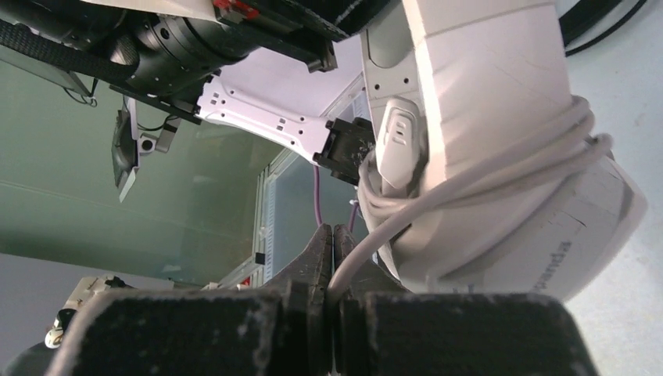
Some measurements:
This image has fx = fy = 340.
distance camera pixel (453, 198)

4.0 inches

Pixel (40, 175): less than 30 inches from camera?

nope

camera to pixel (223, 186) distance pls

58.6 inches

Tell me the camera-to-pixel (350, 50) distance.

27.9 inches

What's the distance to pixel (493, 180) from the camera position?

3.8 inches

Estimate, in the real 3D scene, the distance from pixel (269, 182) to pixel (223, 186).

23.1 inches

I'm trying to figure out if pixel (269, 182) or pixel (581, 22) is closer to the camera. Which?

pixel (581, 22)

